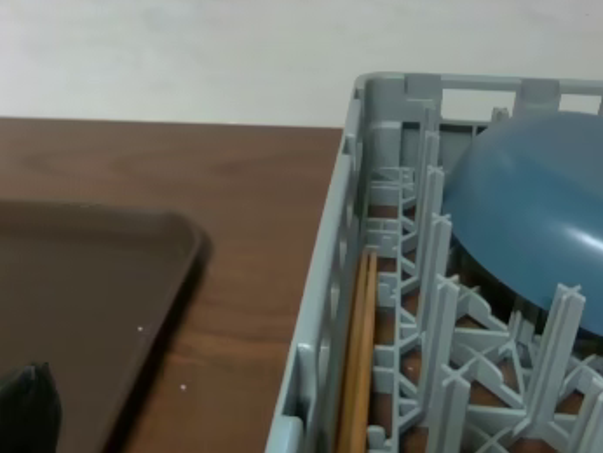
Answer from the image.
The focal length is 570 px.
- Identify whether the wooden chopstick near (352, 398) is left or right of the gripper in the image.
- right
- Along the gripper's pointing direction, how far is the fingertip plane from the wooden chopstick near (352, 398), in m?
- 0.136 m
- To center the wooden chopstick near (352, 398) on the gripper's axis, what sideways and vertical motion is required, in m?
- right: 0.012 m, down: 0.127 m
